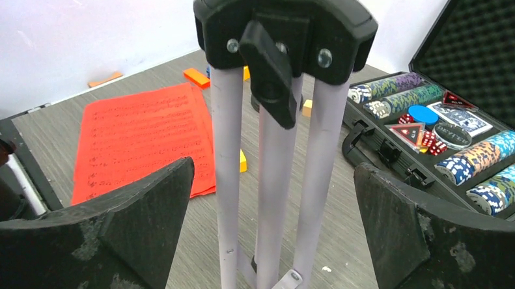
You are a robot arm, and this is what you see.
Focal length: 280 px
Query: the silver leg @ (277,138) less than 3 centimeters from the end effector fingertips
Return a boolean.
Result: True
